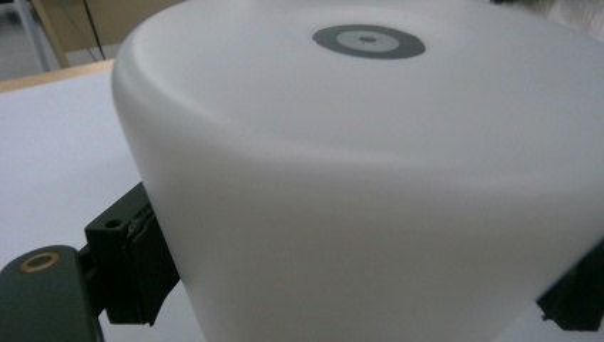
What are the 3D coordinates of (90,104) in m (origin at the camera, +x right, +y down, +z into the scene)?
(-0.188, -0.059, 0.273)

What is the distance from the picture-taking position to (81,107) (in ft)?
0.89

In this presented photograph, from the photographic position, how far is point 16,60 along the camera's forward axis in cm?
209.1

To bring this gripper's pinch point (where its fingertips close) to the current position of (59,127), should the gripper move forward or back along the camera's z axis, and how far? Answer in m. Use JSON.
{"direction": "forward", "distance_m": 0.133}

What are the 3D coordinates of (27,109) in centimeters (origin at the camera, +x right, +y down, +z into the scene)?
(-23.6, -5.3, 26.4)

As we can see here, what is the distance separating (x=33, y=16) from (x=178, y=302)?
1.65 meters

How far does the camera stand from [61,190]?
193mm

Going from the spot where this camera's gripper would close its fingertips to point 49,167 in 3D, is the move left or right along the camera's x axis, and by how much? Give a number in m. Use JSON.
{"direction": "left", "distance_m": 0.182}

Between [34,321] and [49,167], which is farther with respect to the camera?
[49,167]

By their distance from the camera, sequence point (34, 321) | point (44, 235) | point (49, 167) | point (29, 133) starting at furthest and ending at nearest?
point (29, 133) → point (49, 167) → point (44, 235) → point (34, 321)

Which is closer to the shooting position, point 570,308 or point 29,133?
point 570,308

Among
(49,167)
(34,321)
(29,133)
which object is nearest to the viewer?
(34,321)

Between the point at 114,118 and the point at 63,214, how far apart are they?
107 millimetres

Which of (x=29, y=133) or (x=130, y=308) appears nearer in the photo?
(x=130, y=308)

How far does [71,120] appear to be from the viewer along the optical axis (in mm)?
254

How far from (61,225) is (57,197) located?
0.03 metres

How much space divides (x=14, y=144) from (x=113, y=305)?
0.23 metres

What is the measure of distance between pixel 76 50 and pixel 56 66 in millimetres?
164

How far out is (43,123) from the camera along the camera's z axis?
249mm

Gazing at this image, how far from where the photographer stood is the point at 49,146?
0.744 feet

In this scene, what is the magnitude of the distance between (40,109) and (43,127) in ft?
0.11

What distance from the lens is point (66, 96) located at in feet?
0.93

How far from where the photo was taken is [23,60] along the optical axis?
2.10m

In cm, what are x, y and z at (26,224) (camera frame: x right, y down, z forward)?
(-15.4, 3.0, 17.2)

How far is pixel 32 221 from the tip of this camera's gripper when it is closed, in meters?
0.18

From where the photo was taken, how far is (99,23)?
1.30 metres

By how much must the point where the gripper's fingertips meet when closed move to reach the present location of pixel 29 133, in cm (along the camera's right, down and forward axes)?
(-22.2, -3.6, 12.6)
